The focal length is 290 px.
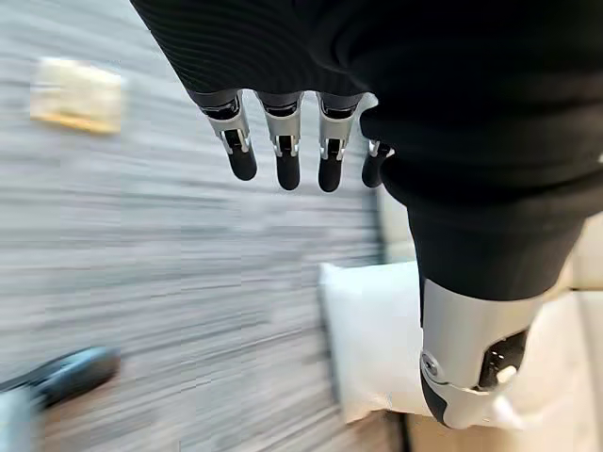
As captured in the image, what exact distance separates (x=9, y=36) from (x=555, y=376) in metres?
1.171

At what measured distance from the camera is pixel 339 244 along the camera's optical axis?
82.6cm

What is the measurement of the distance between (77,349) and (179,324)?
155 mm

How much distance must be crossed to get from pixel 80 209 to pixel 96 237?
5.2cm

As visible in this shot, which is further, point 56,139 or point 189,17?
point 56,139

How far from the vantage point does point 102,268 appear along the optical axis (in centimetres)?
50.4

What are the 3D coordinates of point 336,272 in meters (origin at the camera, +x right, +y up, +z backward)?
(0.080, -0.084, -0.807)

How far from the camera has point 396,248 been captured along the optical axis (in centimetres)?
90.5

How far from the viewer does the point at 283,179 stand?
18.8 cm

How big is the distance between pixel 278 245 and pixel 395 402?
46.7cm

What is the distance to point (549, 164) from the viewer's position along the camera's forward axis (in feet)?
0.149

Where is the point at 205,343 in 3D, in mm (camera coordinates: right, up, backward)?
(-204, -203, -591)

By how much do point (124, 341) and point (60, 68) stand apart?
0.474m

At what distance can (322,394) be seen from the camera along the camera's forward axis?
0.743m

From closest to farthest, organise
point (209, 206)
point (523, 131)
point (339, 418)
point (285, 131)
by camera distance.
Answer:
point (523, 131) → point (285, 131) → point (209, 206) → point (339, 418)

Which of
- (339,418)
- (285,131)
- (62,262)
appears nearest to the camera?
(285,131)

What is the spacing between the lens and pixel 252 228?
67.8 cm

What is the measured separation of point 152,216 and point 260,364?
1.265 ft

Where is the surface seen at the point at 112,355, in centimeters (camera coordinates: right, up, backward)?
(-32.8, -19.1, -49.8)

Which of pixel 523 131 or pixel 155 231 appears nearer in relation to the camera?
pixel 523 131

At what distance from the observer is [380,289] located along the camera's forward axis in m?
0.725

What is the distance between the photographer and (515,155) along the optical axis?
4.5 cm
